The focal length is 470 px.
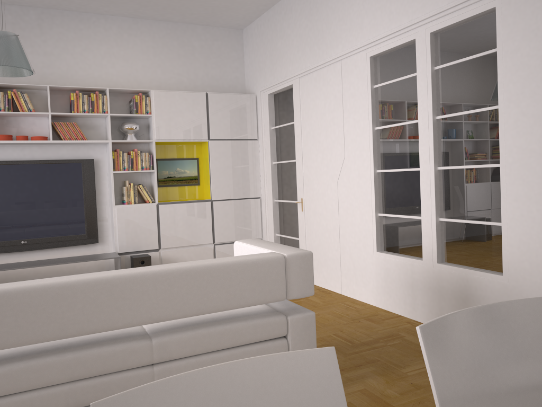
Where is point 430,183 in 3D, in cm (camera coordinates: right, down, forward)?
(129, -9, 381)

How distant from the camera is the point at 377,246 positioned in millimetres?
4475

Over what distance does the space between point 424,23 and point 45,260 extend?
15.4ft

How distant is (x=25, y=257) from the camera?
18.7 ft

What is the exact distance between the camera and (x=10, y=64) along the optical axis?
12.2 feet

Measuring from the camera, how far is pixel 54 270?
5.83 meters

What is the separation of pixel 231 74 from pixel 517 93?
15.0 ft

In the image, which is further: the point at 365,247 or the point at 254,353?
the point at 365,247

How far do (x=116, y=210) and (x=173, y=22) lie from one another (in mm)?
2739

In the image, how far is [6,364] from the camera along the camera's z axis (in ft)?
6.70

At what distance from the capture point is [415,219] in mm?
4046

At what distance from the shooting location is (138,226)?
5.99 metres

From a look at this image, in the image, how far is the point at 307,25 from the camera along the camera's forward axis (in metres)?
5.37

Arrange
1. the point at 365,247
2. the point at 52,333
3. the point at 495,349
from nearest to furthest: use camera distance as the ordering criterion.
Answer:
1. the point at 495,349
2. the point at 52,333
3. the point at 365,247

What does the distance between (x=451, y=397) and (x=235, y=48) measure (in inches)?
257

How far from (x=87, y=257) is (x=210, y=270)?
11.9 ft

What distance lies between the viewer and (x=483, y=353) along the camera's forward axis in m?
1.16

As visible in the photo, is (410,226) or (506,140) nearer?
(506,140)

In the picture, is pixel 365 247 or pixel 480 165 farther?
pixel 365 247

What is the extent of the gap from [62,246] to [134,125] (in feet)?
5.71

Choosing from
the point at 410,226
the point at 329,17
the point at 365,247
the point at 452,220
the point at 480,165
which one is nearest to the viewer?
the point at 480,165

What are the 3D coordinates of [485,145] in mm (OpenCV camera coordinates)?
(1541, -346, 3369)

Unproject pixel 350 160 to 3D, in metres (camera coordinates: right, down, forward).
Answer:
(0.80, -0.34, 4.77)
